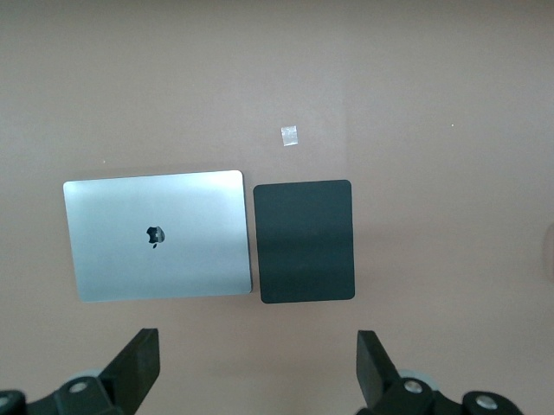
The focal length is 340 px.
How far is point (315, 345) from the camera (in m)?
0.600
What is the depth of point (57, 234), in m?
0.580
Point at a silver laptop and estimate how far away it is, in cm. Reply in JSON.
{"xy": [152, 237], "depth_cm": 57.0}
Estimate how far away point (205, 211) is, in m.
0.563
